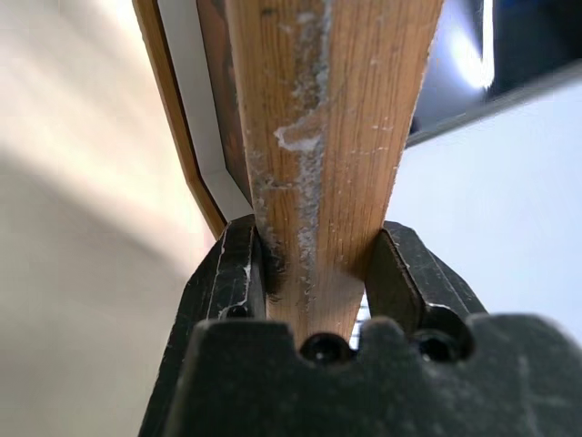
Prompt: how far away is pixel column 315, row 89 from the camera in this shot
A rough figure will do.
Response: around 6 cm

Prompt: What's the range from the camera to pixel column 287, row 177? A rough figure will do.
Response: around 7 cm

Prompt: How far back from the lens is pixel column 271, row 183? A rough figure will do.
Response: around 7 cm

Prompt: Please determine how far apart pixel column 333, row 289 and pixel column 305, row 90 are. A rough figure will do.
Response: around 5 cm

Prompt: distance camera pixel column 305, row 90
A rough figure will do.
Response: around 6 cm

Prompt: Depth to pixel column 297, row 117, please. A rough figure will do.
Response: around 7 cm

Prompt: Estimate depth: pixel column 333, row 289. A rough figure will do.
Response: around 9 cm

